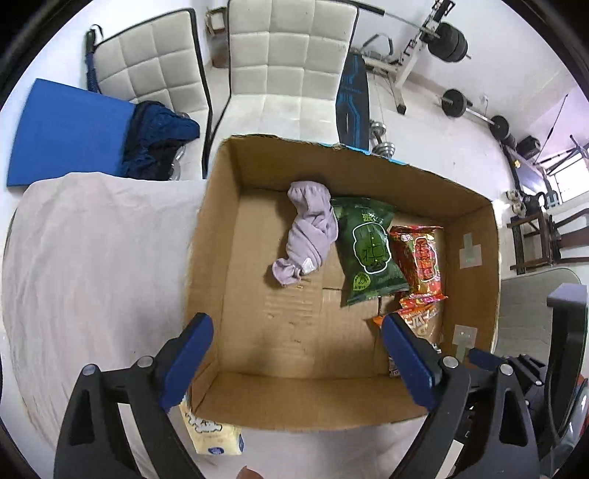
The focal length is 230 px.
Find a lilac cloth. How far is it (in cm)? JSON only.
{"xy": [311, 234], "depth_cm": 24.2}
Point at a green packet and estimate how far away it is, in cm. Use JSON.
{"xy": [368, 251], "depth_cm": 25.2}
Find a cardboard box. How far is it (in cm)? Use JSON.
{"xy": [475, 258], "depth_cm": 23.6}
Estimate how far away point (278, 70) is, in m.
0.58
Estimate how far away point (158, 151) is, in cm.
54.7
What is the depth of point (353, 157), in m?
0.19
